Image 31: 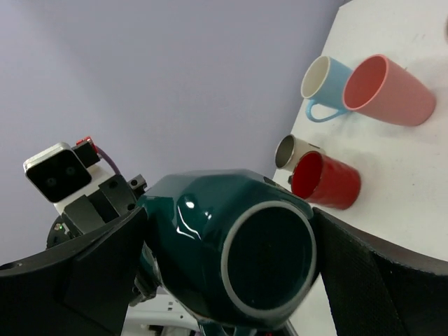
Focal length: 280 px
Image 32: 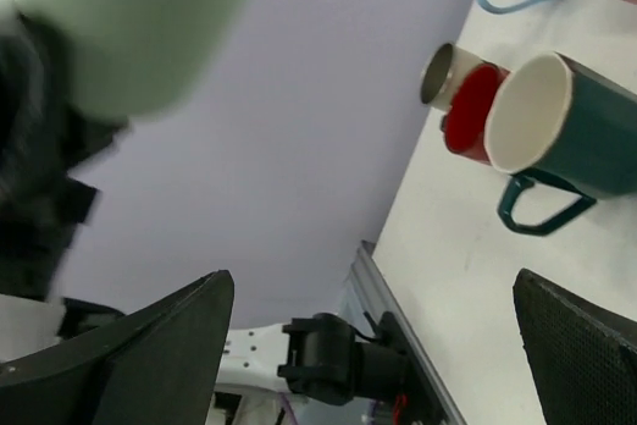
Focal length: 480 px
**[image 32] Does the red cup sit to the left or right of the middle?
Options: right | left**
right

